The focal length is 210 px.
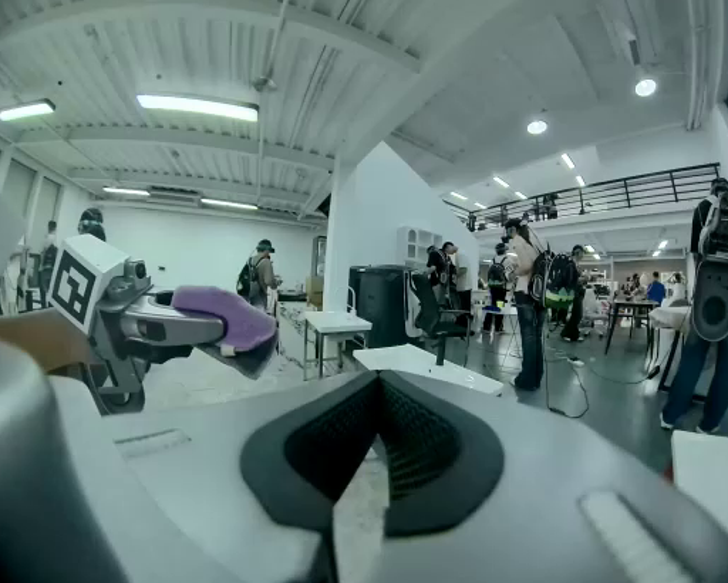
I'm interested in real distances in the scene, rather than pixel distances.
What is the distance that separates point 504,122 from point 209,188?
737.7 centimetres

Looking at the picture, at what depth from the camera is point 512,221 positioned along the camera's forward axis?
5.231ft

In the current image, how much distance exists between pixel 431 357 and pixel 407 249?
2.664 m

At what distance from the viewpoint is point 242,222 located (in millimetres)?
4462

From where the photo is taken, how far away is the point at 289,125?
6.580 ft

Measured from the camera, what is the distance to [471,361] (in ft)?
7.623

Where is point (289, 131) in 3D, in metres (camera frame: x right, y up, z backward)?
(-0.932, 1.886, -2.118)

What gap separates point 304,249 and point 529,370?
15.910ft

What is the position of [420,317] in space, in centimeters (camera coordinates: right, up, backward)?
(62.0, -30.0, -235.4)

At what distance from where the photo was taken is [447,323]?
6.996 ft

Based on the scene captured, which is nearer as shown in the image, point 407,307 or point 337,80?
point 337,80

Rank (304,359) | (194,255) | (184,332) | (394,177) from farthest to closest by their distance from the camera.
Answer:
(194,255) > (394,177) > (304,359) > (184,332)

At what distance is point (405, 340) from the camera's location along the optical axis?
93.87 inches

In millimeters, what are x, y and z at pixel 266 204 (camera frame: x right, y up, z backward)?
(-2240, 1935, -4451)

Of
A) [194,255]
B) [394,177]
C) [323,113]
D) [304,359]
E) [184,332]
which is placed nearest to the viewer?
[184,332]

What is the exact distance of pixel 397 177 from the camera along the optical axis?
140.49 inches

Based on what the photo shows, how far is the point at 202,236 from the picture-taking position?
4168 mm

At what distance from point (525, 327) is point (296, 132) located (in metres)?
3.167

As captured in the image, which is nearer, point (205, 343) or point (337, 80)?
point (205, 343)

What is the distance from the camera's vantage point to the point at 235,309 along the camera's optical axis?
0.683ft

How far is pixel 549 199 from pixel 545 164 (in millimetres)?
1796

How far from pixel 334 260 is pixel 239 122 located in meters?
2.038

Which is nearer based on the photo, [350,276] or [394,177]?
[350,276]
